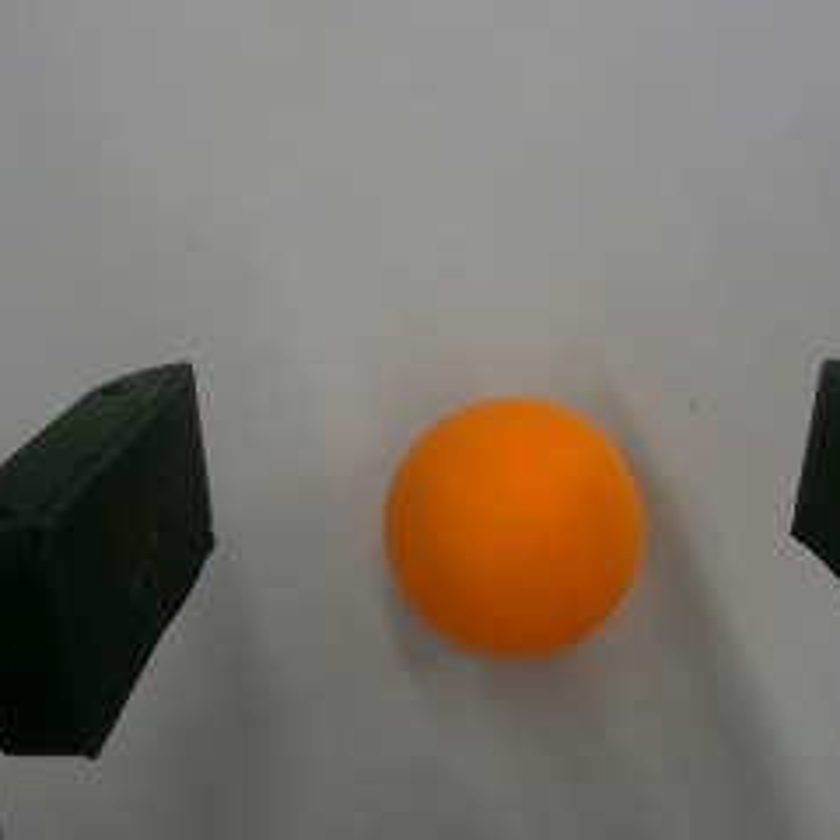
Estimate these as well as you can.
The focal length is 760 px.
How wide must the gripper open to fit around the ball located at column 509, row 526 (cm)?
roughly 4.0 cm
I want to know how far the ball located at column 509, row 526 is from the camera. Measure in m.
I'd say 0.110 m.
